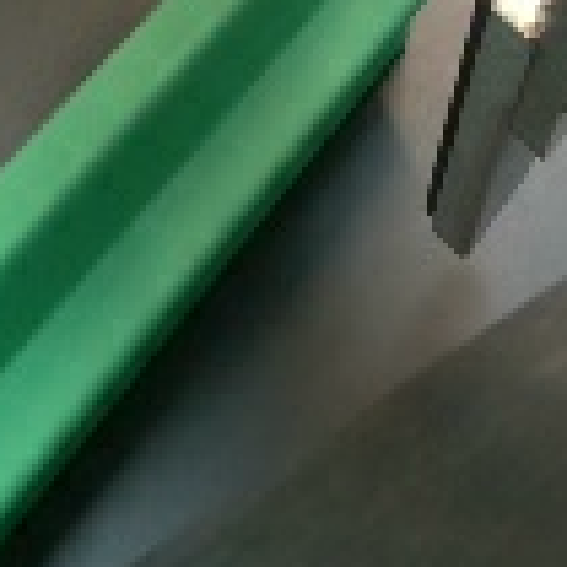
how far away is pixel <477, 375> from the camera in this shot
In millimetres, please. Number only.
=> 129
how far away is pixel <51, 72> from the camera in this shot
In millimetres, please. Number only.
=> 170
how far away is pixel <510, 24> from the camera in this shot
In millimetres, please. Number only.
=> 111
